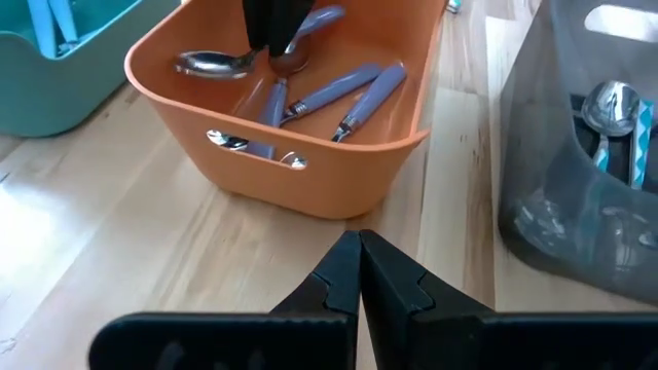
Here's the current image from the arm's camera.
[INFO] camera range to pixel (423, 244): 19.6 cm.
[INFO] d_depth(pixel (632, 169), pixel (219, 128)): 8.9 cm.
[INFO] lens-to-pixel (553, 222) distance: 16.1 cm.
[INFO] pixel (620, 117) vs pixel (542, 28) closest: Pixel (542, 28).
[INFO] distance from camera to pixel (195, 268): 17.9 cm.
